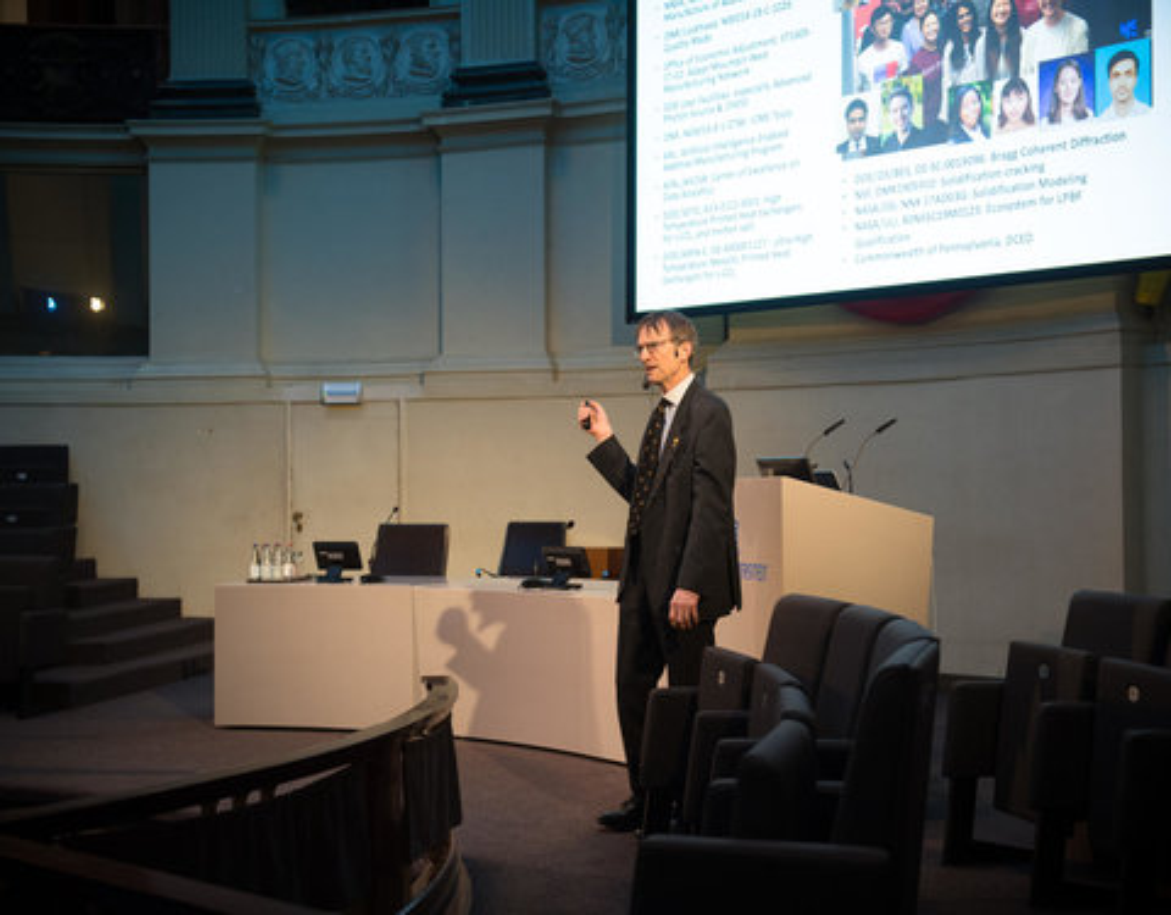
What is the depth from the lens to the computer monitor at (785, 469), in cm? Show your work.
Edges: (755, 463), (814, 470)
Actual span across the view ≈ 21.7 cm
Span in pixels = √((814 - 755)² + (470 - 463)²) = 59 px
Focal length ≈ 1090 px
Distance = focal length × actual span / span in pixels = 1090 × 21.7 / 59 = 400.9 cm
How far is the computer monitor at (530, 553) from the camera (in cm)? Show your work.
Edges: (502, 544), (566, 544)
Actual span across the view ≈ 33.9 cm
Span in pixels = 566 - 502 = 64 px
Distance = focal length × actual span / span in pixels = 1090 × 33.9 / 64 = 577.4 cm
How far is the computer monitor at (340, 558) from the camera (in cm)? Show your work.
Edges: (314, 561), (362, 561)
Actual span across the view ≈ 22.9 cm
Span in pixels = 362 - 314 = 48 px
Distance = focal length × actual span / span in pixels = 1090 × 22.9 / 48 = 520.0 cm
